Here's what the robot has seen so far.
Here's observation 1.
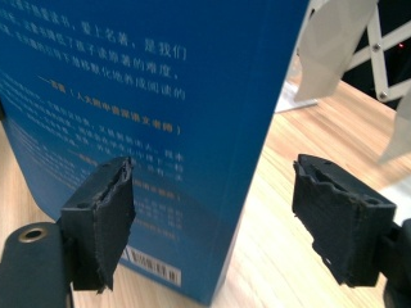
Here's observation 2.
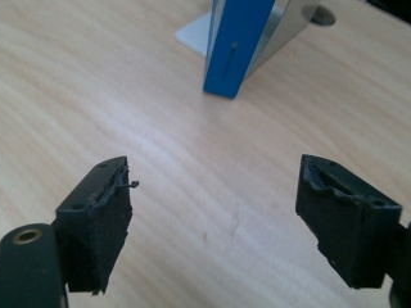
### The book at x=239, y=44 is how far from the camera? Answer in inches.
The distance between the camera and the book at x=239, y=44 comes out to 7.6 inches.

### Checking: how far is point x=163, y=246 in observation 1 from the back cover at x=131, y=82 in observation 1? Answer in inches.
In the real scene, point x=163, y=246 in observation 1 and the back cover at x=131, y=82 in observation 1 are separated by 4.2 inches, point to point.

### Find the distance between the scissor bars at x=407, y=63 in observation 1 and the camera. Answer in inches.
Relative to the camera, the scissor bars at x=407, y=63 in observation 1 sits at a depth of 52.1 inches.

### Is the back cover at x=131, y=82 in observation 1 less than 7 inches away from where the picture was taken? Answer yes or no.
Yes

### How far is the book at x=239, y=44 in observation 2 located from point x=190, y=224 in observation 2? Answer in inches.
From the book at x=239, y=44 in observation 2 to point x=190, y=224 in observation 2 it is 4.9 inches.

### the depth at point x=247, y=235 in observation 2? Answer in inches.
Along the camera's viewing axis, point x=247, y=235 in observation 2 is 6.9 inches out.

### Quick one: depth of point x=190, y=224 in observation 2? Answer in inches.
The distance between the camera and point x=190, y=224 in observation 2 comes out to 6.7 inches.

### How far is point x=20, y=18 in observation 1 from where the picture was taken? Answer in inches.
From where the picture was taken, point x=20, y=18 in observation 1 is about 4.1 inches away.

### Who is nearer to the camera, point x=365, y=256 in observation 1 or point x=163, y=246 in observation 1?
Comparing point x=365, y=256 in observation 1 with point x=163, y=246 in observation 1, the nearer to the camera is point x=365, y=256 in observation 1.

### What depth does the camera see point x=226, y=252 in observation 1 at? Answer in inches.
The distance between the lens and point x=226, y=252 in observation 1 is 5.7 inches.

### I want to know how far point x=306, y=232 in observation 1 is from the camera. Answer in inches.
The distance between the camera and point x=306, y=232 in observation 1 comes out to 10.1 inches.

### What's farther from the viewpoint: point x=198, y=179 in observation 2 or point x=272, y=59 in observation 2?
Comparing point x=198, y=179 in observation 2 with point x=272, y=59 in observation 2, the object at greater depth is point x=272, y=59 in observation 2.

